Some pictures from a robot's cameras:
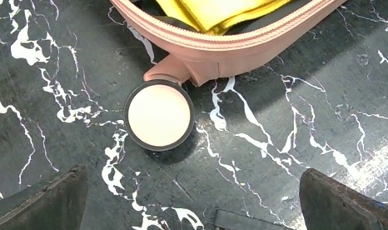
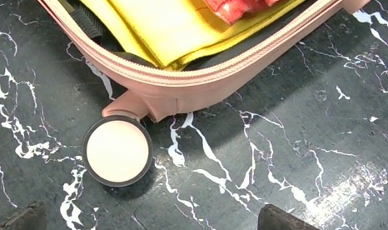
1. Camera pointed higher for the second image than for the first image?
yes
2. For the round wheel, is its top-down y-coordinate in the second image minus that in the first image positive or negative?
positive
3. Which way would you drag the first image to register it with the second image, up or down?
down
